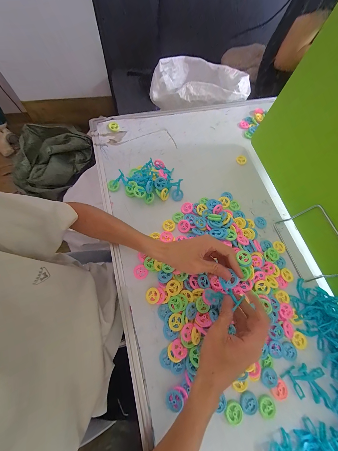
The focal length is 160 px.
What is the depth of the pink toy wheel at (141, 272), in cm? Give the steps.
Edge pixels: (141, 264), (141, 280)
True size ≈ 3.4 cm
Size in the image = 280 - 264 = 16 px
Distance = focal length × true size / size in the image = 160 × 3.4 / 16 = 34.0 cm
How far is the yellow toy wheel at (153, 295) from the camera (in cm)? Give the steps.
Edge pixels: (152, 287), (152, 304)
True size ≈ 3.5 cm
Size in the image = 304 - 287 = 17 px
Distance = focal length × true size / size in the image = 160 × 3.5 / 17 = 32.9 cm
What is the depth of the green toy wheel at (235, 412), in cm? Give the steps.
Edge pixels: (233, 400), (233, 425)
True size ≈ 4.3 cm
Size in the image = 425 - 400 = 25 px
Distance = focal length × true size / size in the image = 160 × 4.3 / 25 = 27.5 cm
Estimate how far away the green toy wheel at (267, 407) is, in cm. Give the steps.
Edge pixels: (266, 395), (267, 419)
True size ≈ 4.2 cm
Size in the image = √((267 - 266)² + (419 - 395)²) = 24 px
Distance = focal length × true size / size in the image = 160 × 4.2 / 24 = 28.0 cm
